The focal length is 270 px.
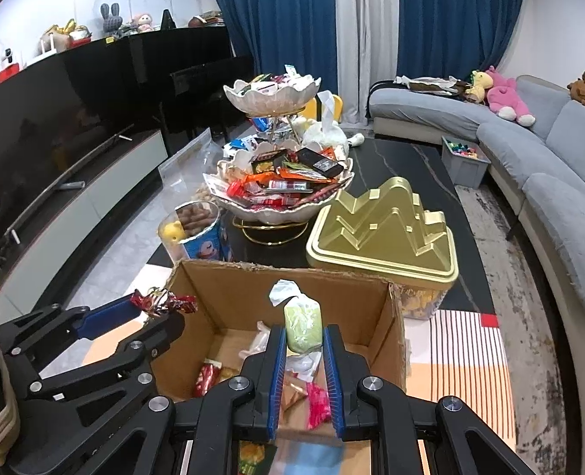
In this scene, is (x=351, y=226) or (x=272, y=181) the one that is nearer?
(x=351, y=226)

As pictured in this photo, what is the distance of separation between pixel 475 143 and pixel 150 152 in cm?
205.7

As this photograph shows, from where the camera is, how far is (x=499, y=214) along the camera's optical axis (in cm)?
115.8

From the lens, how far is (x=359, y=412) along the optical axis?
0.064 meters

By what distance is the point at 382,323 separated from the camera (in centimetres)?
25.9

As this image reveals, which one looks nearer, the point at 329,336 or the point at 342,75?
the point at 329,336

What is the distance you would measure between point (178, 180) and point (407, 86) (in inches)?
70.99

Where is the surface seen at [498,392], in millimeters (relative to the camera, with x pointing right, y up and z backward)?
(292, -213, -243)

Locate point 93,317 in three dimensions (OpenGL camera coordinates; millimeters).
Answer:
(-127, -47, -129)

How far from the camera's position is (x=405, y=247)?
0.301m

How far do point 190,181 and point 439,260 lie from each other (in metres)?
0.474

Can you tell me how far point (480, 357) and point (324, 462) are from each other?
26.8cm

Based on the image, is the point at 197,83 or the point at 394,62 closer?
the point at 197,83

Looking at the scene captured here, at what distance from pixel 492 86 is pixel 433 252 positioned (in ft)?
7.662

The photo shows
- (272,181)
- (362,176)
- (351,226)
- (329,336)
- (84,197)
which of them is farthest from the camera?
(84,197)

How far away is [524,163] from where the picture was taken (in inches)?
32.85

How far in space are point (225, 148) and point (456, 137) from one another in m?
1.515

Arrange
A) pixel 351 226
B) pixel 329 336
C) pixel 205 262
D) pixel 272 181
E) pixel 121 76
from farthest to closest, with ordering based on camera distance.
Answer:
pixel 121 76
pixel 272 181
pixel 351 226
pixel 205 262
pixel 329 336

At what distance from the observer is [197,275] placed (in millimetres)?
289

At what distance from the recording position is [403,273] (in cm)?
30.5

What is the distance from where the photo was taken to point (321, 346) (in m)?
0.115

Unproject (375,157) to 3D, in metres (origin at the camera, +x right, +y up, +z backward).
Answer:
(0.254, 0.252, -0.776)

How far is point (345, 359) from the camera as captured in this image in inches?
3.48
